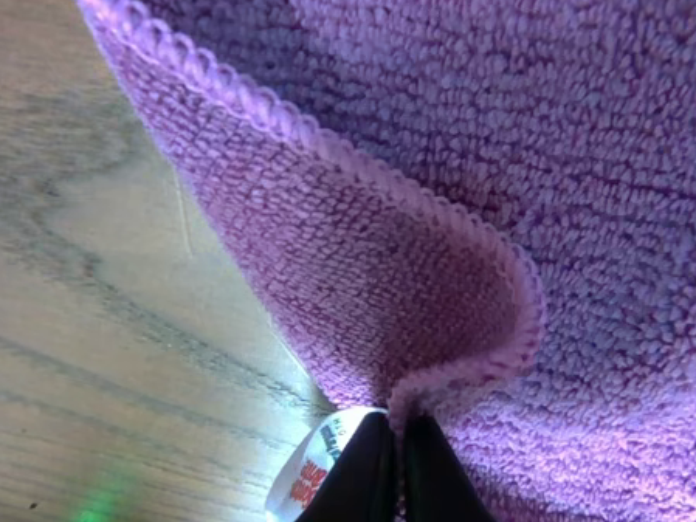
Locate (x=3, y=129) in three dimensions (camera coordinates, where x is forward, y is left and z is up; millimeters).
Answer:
(91, 59, 23)

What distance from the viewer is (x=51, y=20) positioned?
8.0 cm

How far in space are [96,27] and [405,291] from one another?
6.2cm

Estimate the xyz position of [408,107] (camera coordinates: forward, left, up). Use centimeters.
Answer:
(7.7, -0.9, 2.4)

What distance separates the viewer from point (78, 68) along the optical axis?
0.083 m

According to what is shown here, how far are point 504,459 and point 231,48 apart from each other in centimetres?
9.2

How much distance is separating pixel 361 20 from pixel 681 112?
0.162 ft

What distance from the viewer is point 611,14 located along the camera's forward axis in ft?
0.220

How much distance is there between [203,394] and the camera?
0.375ft

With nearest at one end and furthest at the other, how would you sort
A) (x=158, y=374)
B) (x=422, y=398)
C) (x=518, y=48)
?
(x=518, y=48)
(x=422, y=398)
(x=158, y=374)

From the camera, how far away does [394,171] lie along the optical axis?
3.17 inches

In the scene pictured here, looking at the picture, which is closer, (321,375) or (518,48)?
(518,48)

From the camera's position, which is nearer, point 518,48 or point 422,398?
point 518,48

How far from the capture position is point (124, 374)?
116mm

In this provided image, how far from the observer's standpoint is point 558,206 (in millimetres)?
79

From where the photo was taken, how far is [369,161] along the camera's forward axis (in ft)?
0.262

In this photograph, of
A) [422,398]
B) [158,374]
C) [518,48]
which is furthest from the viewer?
[158,374]

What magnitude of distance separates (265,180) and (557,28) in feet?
0.162

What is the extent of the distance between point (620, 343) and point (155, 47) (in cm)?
9.0

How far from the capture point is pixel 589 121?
0.237 feet

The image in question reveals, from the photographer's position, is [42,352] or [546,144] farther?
[42,352]

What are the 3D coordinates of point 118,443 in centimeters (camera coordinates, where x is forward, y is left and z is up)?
(12.8, 5.6, -4.5)

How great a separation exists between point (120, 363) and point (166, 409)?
0.59 inches
